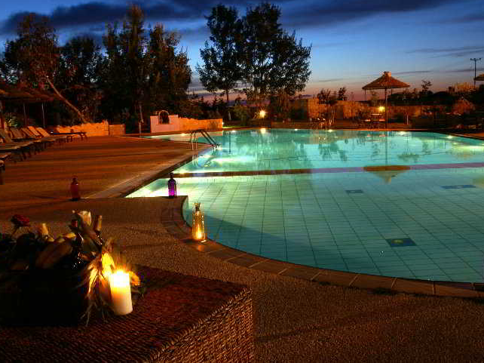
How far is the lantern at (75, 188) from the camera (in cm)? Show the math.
Edges: (74, 176), (76, 200)
Real size ≈ 30.0 cm
Apparent size = √((76 − 74)² + (200 − 176)²) = 24 px
Focal length ≈ 420 px
Distance from the camera = focal length × real size / apparent size = 420 × 30.0 / 24 = 525.0 cm
